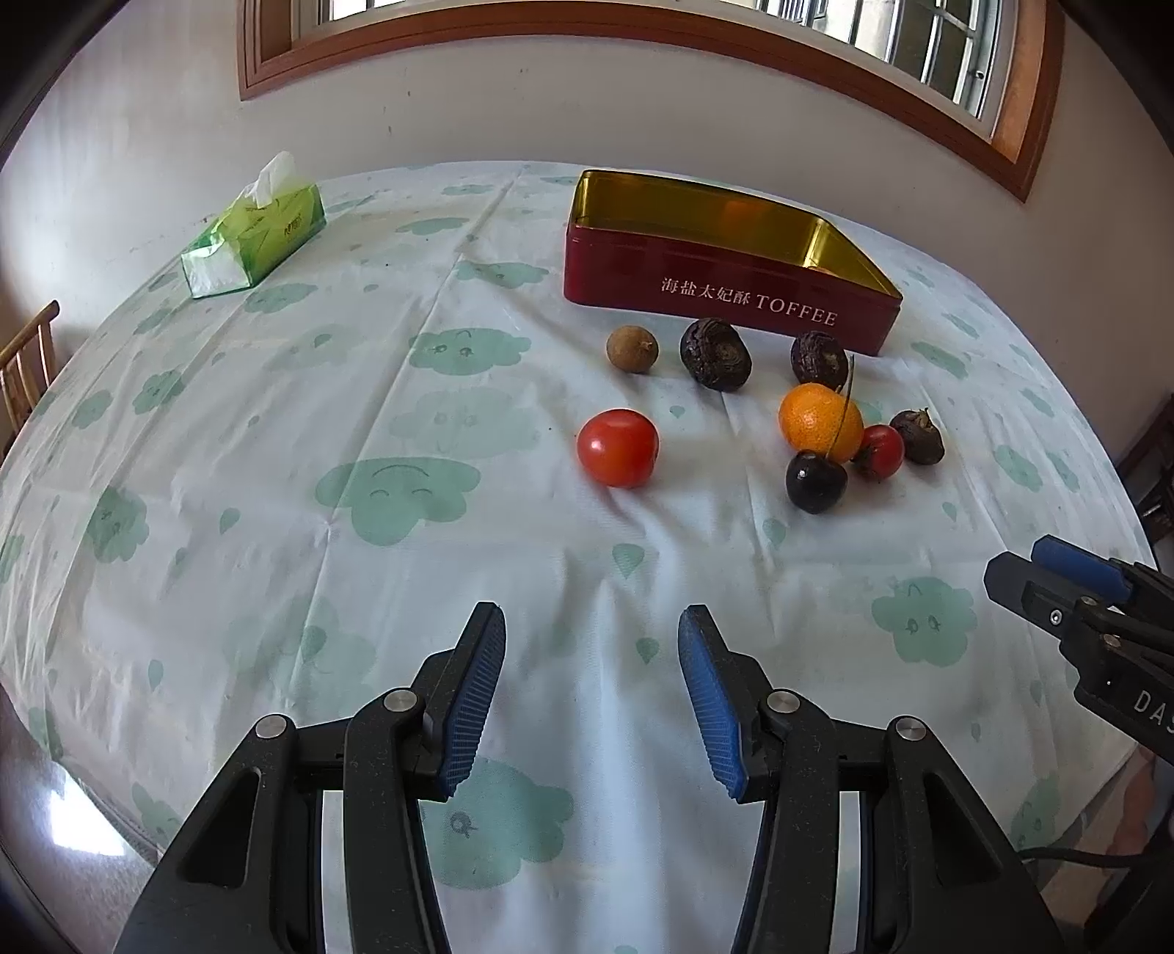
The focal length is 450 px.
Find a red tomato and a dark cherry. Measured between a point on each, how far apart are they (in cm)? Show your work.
Red tomato: pixel (617, 445), depth: about 16.4 cm
Dark cherry: pixel (817, 481), depth: about 16.8 cm
Gap in the image plane: about 8.3 cm
Depth gap = 16.8 - 16.4 = 0.4 cm
Distance = sqrt(gap in the image plane^2 + depth gap^2) = sqrt(8.3^2 + 0.4^2) = 8.3 cm
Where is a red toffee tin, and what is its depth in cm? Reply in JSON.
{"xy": [650, 243], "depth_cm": 22.7}
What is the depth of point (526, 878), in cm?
9.5
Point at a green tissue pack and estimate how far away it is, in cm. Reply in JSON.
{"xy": [275, 216], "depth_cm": 27.4}
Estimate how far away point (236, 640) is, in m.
0.12
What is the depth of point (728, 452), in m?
0.20
